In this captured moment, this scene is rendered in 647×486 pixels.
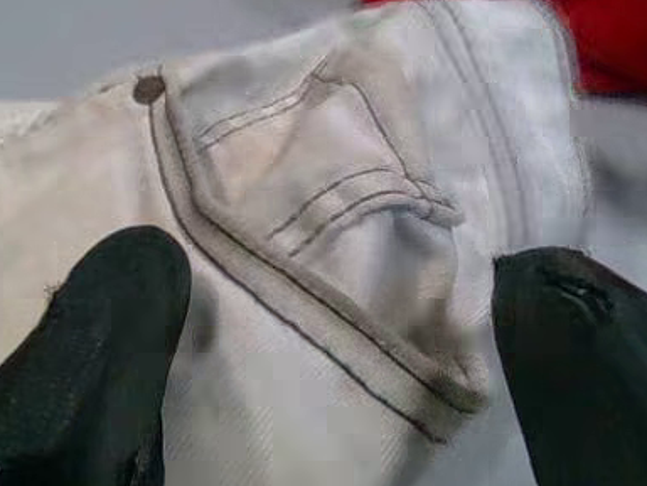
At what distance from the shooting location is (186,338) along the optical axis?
0.362 feet

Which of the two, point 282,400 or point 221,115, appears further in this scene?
point 221,115

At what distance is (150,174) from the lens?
0.140 metres

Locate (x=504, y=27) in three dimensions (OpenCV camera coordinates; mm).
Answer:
(45, -54, 172)

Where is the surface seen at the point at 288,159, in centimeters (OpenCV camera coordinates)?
(-0.7, -1.6, 12.9)

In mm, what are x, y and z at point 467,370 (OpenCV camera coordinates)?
(23, 20, 112)

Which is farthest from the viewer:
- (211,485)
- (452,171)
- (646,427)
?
(452,171)

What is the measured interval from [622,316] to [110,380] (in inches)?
2.15

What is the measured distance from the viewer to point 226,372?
0.106 m

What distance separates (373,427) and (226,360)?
0.024 m

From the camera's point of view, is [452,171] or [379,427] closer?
[379,427]

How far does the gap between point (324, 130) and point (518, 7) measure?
0.079m

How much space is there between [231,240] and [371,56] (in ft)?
0.189

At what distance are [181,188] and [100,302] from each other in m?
0.061

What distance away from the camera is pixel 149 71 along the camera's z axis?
168 millimetres

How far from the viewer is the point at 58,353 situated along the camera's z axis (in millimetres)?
68

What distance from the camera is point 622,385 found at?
0.232ft

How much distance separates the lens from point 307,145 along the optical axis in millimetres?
129

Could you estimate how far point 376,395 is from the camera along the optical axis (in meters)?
0.105

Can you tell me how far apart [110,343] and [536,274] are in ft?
0.177

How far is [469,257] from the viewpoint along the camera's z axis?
0.402ft

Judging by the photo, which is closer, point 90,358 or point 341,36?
point 90,358

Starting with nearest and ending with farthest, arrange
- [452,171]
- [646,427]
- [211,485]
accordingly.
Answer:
[646,427], [211,485], [452,171]
